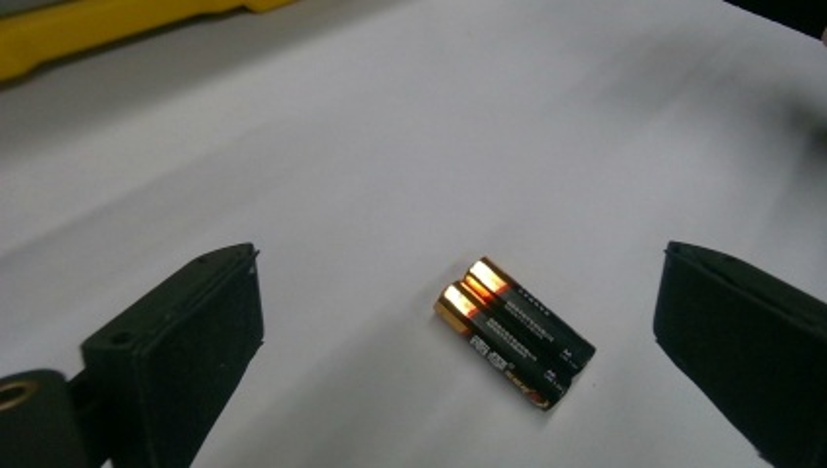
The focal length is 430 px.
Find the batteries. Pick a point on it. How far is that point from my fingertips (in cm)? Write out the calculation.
Where the fingertips would meet: at (449, 262), depth ~ 11.4 cm
Batteries: at (515, 330), depth ~ 14.2 cm
Forward = object depth - fingertip depth = 14.2 - 11.4 = 2.8 cm
Right of the fingertips ~ 2.5 cm
Down from the fingertips ~ 2.5 cm
Distance = sqrt(forward**2 + right**2 + down**2) = sqrt(2.8**2 + 2.5**2 + 2.5**2) = 4.5 cm
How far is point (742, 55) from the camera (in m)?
0.284
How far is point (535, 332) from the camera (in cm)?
14.3
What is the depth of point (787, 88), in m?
0.267
